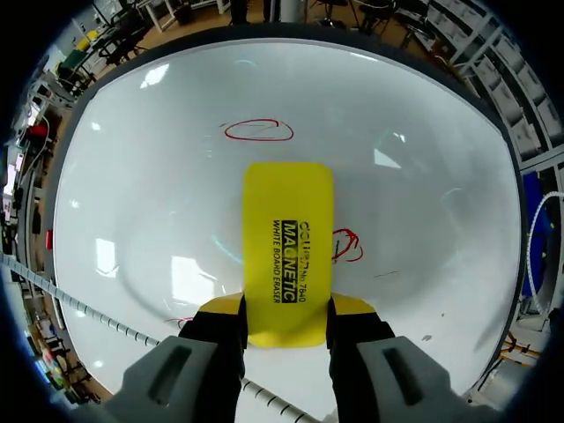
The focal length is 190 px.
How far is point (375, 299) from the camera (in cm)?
12.0
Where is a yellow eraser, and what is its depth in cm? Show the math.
Pixel: (286, 196)
Edge pixels: (243, 254), (330, 254)
Size in pixels = 330 - 243 = 87 px
Real size ≈ 4.2 cm
Depth = focal length · real size / size in pixels = 190 · 4.2 / 87 = 9.2 cm
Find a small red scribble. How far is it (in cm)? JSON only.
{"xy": [275, 128], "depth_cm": 13.5}
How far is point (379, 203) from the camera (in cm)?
12.8
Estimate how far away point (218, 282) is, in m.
0.12
